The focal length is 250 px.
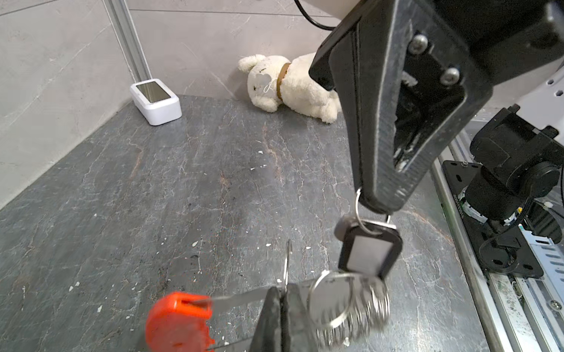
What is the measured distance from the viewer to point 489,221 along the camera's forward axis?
0.368 meters

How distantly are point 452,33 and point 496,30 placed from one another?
0.056 feet

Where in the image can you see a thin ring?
(362, 217)

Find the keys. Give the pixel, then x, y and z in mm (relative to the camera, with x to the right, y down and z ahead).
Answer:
(368, 254), at (34, 28, 101)

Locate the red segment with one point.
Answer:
(177, 326)

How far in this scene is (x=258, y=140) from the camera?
53.2 centimetres

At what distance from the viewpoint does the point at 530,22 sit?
0.301ft

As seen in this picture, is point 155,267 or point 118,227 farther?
point 118,227

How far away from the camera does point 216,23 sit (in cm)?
59.3

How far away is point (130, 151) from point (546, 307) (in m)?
0.678

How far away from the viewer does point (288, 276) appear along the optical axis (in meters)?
0.334

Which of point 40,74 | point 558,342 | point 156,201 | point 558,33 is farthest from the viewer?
point 40,74

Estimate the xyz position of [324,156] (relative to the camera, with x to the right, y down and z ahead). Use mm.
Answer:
(83, -37, 493)

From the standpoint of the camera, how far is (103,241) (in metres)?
0.373

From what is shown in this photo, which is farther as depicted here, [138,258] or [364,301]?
[138,258]

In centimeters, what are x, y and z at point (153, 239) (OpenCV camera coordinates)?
(-18.6, 8.5, 37.4)

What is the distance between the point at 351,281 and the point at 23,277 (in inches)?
17.41

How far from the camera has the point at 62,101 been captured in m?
0.510

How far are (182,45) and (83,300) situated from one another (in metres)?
0.564

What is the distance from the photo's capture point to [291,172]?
464 mm
